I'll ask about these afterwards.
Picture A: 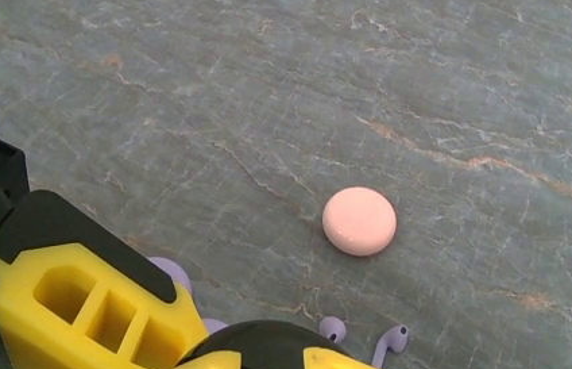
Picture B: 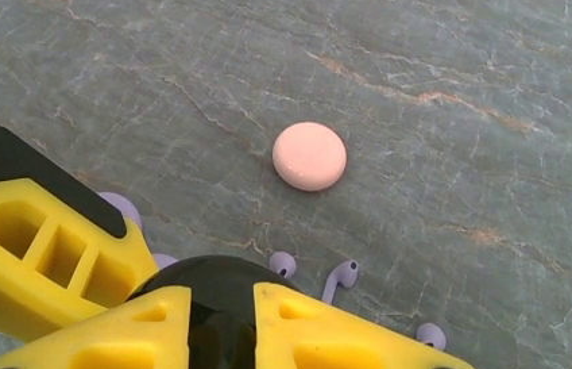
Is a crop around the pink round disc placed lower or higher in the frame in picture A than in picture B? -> Lower.
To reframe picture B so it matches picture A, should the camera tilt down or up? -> Up.
